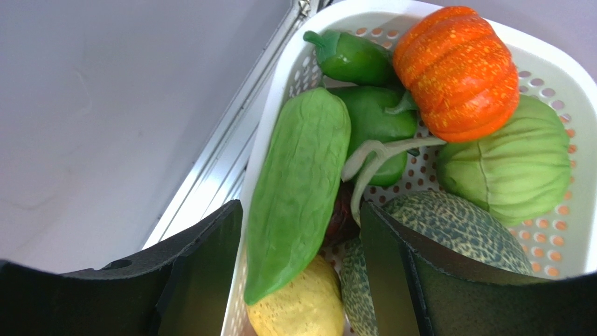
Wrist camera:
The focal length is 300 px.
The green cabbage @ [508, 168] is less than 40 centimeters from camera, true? Yes
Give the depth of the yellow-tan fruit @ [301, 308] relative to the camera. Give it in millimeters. 192 millimeters or so.
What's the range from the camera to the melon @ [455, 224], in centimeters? The melon @ [455, 224] sits about 17.4 centimeters away.
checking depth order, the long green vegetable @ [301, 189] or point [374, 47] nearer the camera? The long green vegetable @ [301, 189] is closer to the camera.
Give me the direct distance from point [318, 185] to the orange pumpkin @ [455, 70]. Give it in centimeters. Close to 9.4 centimeters.
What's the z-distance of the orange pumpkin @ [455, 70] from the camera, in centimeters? About 15.8 centimeters from the camera.
